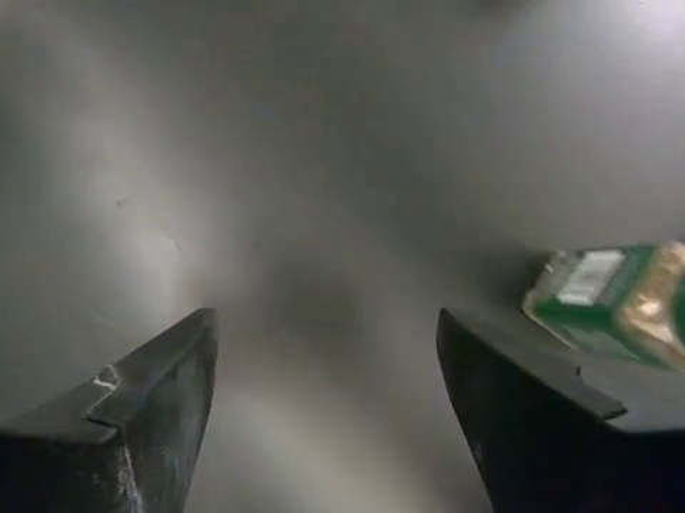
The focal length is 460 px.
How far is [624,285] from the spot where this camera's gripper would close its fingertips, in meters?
0.153

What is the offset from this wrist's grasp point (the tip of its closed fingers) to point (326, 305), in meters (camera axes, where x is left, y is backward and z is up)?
(0.009, -0.149, -0.009)

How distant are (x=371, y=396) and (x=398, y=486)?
5.1cm

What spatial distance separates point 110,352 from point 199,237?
7.9cm

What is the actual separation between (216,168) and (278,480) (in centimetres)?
17.5

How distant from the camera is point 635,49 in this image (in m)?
0.292

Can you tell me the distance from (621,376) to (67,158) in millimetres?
334

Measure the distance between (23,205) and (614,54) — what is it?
0.351 metres

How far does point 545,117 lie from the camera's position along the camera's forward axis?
11.09 inches

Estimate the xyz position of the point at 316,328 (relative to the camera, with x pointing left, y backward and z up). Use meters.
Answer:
(0.015, -0.257, -0.040)

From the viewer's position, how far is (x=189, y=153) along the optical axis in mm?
252

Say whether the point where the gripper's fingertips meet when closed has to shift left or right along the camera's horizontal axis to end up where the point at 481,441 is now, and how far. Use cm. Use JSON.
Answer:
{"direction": "right", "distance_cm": 2.7}

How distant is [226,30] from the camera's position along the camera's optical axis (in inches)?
10.17

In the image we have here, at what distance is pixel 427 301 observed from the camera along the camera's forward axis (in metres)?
0.266

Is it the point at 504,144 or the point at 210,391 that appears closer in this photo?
the point at 210,391

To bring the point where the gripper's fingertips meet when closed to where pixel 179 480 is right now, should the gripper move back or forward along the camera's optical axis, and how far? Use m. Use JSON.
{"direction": "back", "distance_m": 0.031}

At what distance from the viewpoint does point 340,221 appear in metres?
0.262

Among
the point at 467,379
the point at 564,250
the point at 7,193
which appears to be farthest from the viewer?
the point at 564,250

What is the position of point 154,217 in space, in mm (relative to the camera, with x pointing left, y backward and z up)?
(104, -248, 22)

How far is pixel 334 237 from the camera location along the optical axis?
261 mm

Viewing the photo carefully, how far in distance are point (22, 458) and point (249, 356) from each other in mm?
218

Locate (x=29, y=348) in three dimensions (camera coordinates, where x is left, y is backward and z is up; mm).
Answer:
(169, -234, -50)

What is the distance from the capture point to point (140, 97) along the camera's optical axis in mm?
250

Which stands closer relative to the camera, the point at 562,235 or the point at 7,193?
the point at 7,193

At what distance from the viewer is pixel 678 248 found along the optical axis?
196 mm

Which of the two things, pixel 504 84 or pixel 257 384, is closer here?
pixel 257 384

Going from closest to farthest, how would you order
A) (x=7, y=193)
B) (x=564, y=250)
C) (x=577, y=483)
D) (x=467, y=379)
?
(x=577, y=483) < (x=467, y=379) < (x=7, y=193) < (x=564, y=250)
